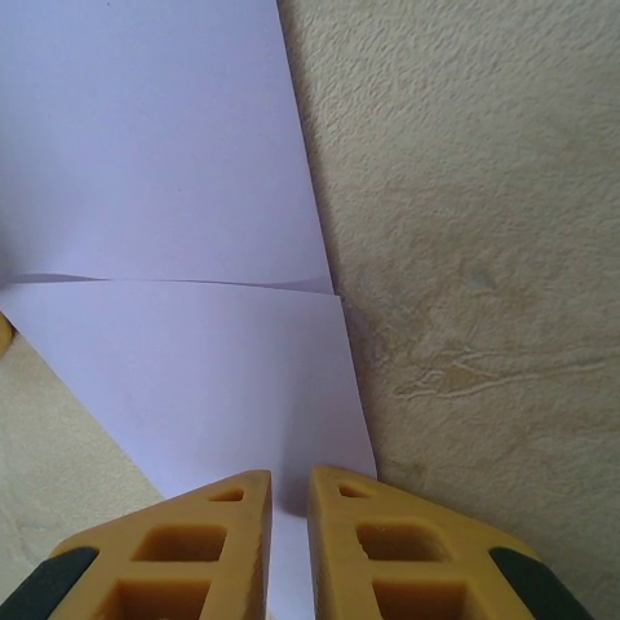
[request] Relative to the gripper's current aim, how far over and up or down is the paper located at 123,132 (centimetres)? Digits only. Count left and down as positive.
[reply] [3.1, -6.0]
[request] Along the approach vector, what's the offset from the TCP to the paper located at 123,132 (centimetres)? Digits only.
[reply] 2.7
